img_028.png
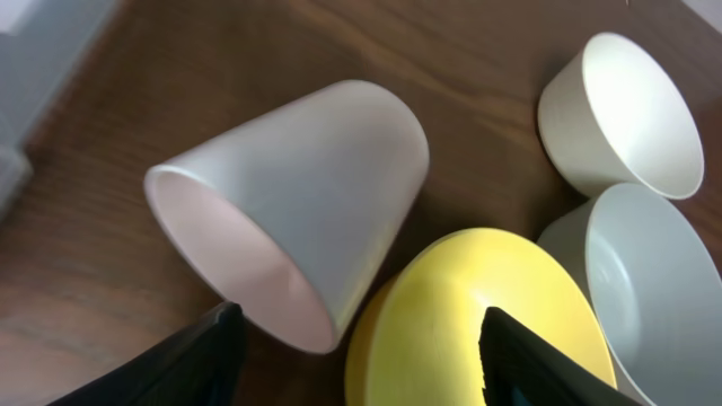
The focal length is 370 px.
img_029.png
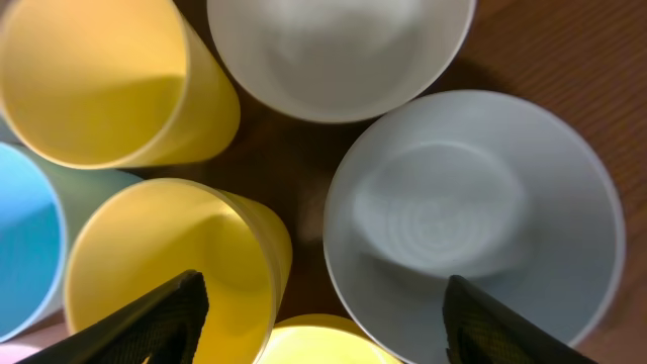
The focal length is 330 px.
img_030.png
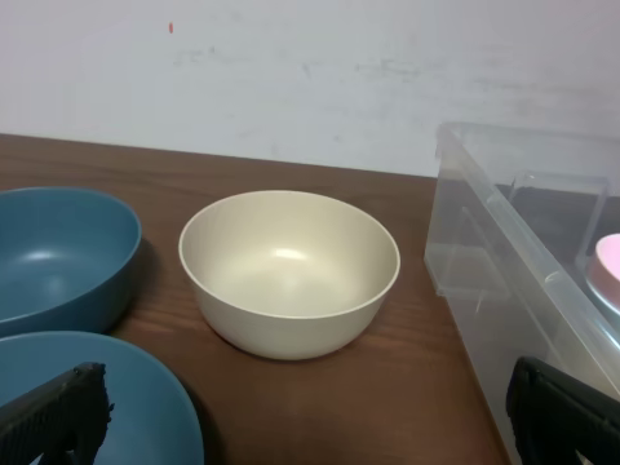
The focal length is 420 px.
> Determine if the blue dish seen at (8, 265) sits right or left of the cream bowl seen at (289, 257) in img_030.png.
Left.
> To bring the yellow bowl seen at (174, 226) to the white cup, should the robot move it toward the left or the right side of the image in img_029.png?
Right.
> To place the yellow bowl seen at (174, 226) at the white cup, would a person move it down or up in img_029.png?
Up.
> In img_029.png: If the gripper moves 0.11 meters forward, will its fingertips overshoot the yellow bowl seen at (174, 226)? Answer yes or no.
Yes.
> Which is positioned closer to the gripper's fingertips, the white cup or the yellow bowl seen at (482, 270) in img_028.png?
The yellow bowl.
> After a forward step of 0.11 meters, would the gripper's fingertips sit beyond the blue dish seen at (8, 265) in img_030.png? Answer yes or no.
No.
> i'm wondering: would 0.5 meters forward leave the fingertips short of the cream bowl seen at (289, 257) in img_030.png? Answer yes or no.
No.
